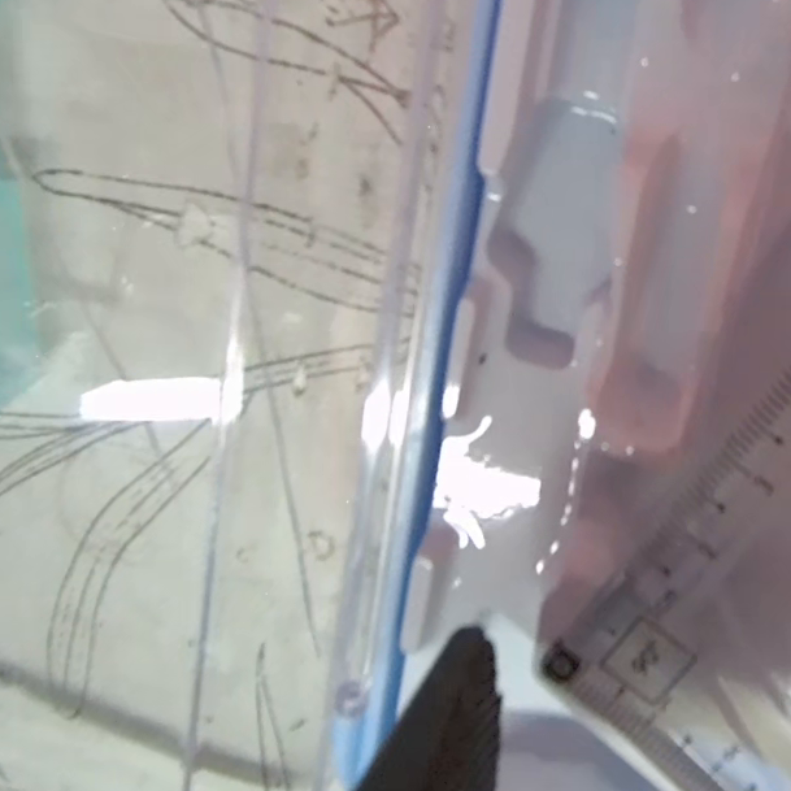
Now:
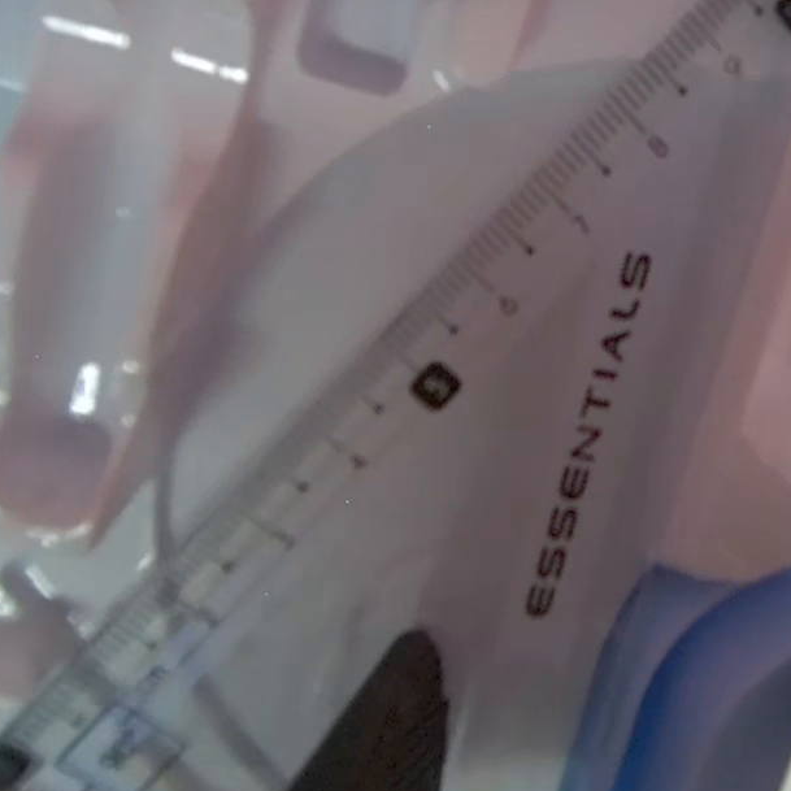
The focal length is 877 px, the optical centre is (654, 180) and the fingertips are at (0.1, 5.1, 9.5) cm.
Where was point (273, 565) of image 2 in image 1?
[757, 508]
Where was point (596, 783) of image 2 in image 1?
out of view
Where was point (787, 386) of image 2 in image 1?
out of view
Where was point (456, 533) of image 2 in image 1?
out of view
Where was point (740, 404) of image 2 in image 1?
out of view
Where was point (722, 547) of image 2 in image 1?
out of view
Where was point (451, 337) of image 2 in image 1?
out of view
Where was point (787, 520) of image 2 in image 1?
out of view
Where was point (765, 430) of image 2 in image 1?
out of view
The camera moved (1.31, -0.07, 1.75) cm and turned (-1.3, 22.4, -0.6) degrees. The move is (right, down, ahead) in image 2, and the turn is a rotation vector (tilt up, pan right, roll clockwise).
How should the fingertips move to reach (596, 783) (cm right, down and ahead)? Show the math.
Same point in image 1: out of view, so can't triangulate
Depth by eye ≈ 10.1 cm
Right of the camera ≈ -0.7 cm
Down from the camera ≈ 6.5 cm
Offset = (right, down, depth) - fingertips = (-0.7, 6.5, 10.1) - (0.1, 5.1, 9.5) = (-0.8, 1.4, 0.6) cm
Would the fingertips close on that exact spot? maybe
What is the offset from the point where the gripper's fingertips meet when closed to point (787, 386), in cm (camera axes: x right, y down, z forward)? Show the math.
Same point in image 1: out of view, so can't triangulate
Depth by eye ≈ 9.1 cm
Right of the camera = (x - centre x) * depth / focal length = (787 - 654) * 9.1 / 877 = 1.4 cm
Down from the camera = (y - centre y) * depth / focal length = (386 - 180) * 9.1 / 877 = 2.1 cm
Offset = (right, down, depth) - fingertips = (1.4, 2.1, 9.1) - (0.1, 5.1, 9.5) = (1.3, -3.0, -0.4) cm
Would the fingertips close on that exact spot? no
